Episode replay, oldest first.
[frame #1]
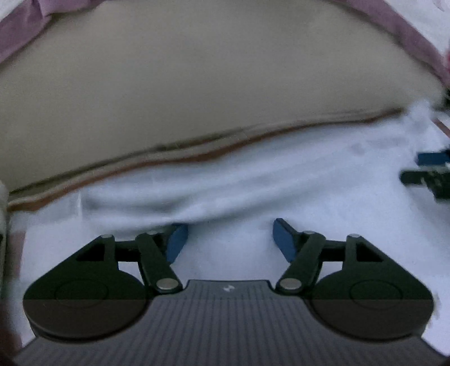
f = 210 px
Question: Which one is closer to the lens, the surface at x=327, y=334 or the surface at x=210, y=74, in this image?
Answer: The surface at x=327, y=334 is nearer the lens.

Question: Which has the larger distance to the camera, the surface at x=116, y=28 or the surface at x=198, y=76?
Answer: The surface at x=198, y=76, I'd say.

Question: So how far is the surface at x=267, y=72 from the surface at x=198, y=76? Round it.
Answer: Roughly 0.07 meters.

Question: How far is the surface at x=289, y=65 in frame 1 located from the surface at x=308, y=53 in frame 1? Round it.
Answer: Best guess: 0.03 meters.

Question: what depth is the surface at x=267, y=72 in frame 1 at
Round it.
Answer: The surface at x=267, y=72 in frame 1 sits about 0.20 meters away.

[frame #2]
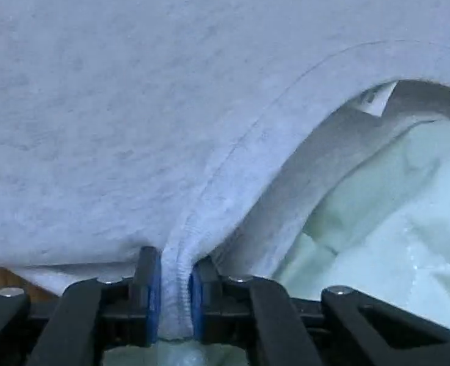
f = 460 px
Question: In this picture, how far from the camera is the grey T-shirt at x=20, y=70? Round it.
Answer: Roughly 0.16 meters from the viewpoint.

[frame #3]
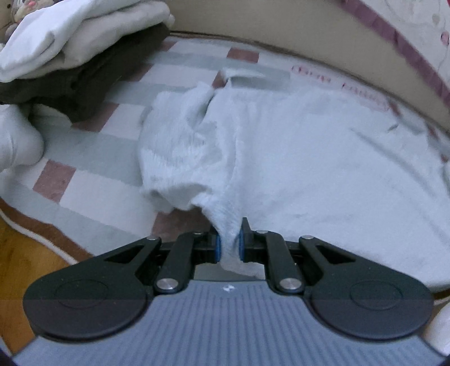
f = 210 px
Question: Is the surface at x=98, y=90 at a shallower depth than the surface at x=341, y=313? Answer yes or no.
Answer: No.

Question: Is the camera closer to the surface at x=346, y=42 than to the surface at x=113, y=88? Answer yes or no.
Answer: No.

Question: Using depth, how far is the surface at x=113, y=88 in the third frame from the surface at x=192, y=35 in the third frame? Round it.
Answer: 0.32 meters

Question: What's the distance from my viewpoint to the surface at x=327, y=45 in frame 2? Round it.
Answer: About 0.20 meters.

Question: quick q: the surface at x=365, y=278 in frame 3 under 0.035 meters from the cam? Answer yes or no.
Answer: No.

